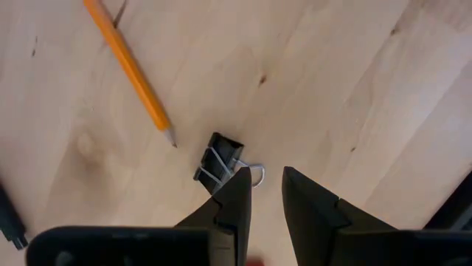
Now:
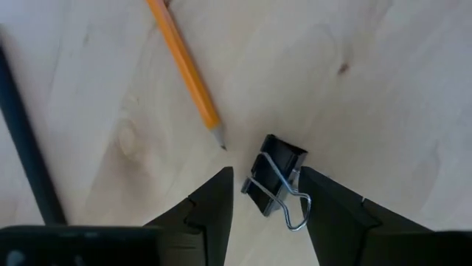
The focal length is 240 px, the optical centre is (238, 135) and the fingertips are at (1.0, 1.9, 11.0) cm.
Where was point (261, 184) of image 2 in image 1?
[209, 172]
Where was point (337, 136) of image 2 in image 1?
[263, 131]
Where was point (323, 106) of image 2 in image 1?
[251, 109]
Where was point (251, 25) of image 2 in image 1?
[190, 44]
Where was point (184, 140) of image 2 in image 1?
[139, 141]
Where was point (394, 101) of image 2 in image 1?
[300, 102]
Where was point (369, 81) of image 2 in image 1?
[282, 88]
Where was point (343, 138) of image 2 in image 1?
[268, 132]
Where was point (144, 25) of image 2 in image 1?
[94, 42]
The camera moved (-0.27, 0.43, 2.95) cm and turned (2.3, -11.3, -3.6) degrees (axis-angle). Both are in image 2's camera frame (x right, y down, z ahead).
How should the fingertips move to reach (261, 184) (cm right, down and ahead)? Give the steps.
In image 1: (209, 172)
Lens distortion: small
With the camera's turn undone = (209, 172) rotated by (-2.3, 11.3, 3.6) degrees = (254, 181)
Shift in x = 254 - 261 = -7 px, too small to triangulate
Depth ≈ 11.7 cm
Right of the camera = (x - centre x) * depth / focal length = (261 - 238) * 11.7 / 240 = 1.1 cm
Down from the camera = (y - centre y) * depth / focal length = (184 - 135) * 11.7 / 240 = 2.4 cm
From the fingertips = (right, down, depth) - fingertips = (1.1, 2.4, 11.7) - (1.0, 1.9, 11.0) = (0.1, 0.5, 0.7) cm
Would closing now pinch that exact spot? maybe
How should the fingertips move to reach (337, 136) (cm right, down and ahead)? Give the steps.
In image 1: (263, 131)
Lens distortion: small
With the camera's turn undone = (263, 131) rotated by (-2.3, 11.3, 3.6) degrees = (312, 144)
Shift in x = 312 - 337 = -25 px
Pixels from centre = 312 - 238 = 74 px
Depth = (focal length * move right - pixels from centre * move ahead) / shift = (240 * (-0.27) - 74 * 2.95) / (-25) = (-64.8 - 218.3) / (-25) = -283.1 / (-25) = 11.3 cm
Right of the camera = (x - centre x) * depth / focal length = (337 - 238) * 11.3 / 240 = 4.7 cm
Down from the camera = (y - centre y) * depth / focal length = (136 - 135) * 11.3 / 240 = 0.0 cm
From the fingertips = (right, down, depth) - fingertips = (4.7, 0.0, 11.3) - (1.0, 1.9, 11.0) = (3.7, -1.9, 0.3) cm
Would closing now pinch that exact spot? maybe
